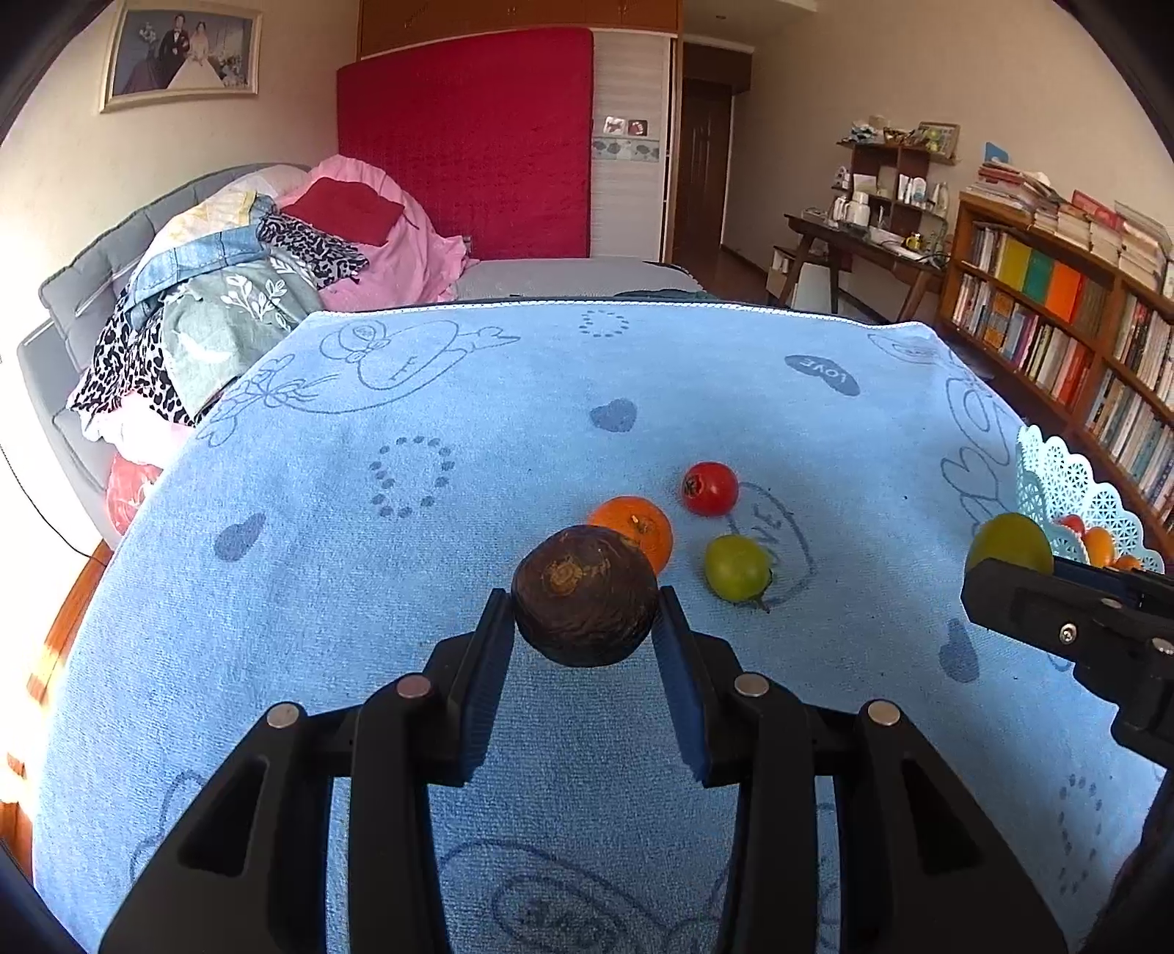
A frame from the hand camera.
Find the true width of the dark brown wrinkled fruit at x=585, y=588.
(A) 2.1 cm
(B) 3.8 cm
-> (B)
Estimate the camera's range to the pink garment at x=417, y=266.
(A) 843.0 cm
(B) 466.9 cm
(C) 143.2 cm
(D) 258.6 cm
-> (C)
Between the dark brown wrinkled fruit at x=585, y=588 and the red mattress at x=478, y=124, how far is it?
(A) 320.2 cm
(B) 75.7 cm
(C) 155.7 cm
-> (A)
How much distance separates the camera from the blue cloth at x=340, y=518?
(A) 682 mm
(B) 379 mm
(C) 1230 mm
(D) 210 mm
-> (D)
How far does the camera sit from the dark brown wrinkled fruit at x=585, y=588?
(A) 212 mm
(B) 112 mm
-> (B)
